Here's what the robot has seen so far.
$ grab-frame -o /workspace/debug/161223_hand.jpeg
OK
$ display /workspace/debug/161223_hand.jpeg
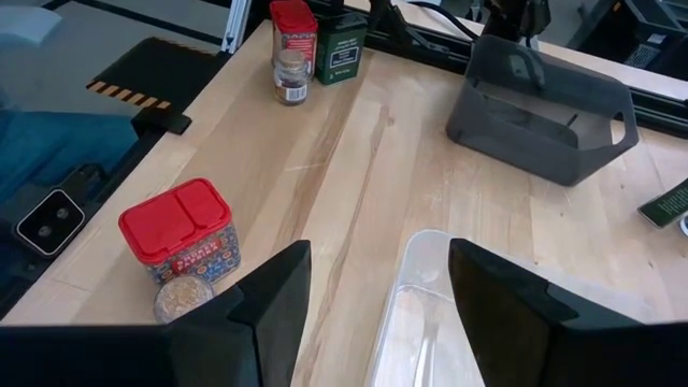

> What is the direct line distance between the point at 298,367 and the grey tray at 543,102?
about 46.2 centimetres
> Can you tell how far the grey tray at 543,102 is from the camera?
about 48.8 centimetres
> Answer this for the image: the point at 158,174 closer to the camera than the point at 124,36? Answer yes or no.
yes
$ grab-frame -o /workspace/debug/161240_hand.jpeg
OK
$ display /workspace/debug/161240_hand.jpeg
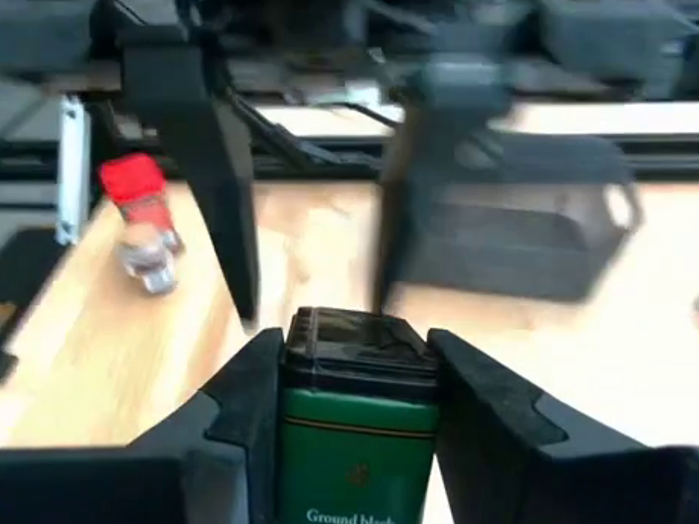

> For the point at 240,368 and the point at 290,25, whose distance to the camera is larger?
the point at 290,25
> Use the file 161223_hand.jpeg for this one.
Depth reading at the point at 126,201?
about 33.0 centimetres
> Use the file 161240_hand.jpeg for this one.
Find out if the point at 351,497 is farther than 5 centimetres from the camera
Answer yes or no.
yes
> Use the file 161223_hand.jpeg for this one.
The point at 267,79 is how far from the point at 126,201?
about 23.6 centimetres
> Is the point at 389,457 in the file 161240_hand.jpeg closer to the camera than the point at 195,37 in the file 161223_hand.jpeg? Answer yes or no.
yes
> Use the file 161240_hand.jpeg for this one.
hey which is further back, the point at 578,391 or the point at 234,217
the point at 578,391
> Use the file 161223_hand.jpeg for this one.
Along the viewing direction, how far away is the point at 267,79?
about 46.9 centimetres
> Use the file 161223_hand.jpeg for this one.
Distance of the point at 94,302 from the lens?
about 27.3 centimetres
